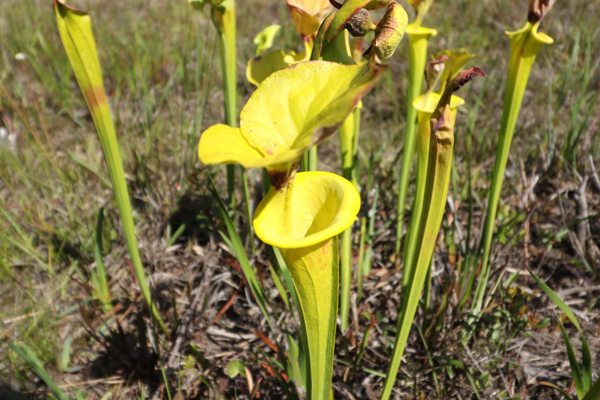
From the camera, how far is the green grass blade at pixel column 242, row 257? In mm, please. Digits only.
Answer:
557
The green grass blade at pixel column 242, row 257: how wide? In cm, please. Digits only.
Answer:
0.9
